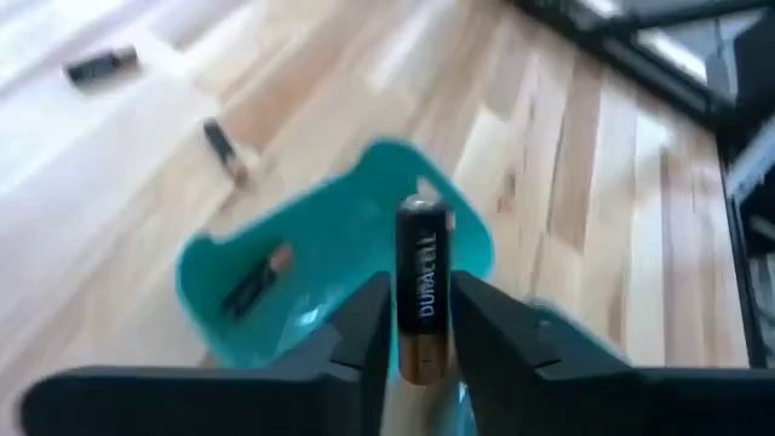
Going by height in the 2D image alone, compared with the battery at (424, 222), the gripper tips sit lower.
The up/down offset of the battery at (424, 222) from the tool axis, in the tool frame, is 2 centimetres up.
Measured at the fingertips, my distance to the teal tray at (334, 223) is 16 centimetres.
